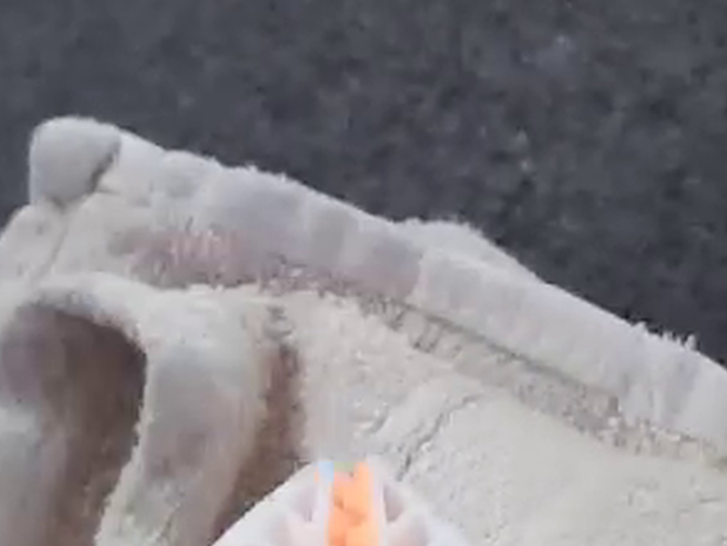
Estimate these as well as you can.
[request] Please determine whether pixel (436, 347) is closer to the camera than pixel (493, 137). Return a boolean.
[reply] True
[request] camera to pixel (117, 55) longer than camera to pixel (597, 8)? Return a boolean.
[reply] True
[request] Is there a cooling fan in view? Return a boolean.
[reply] False
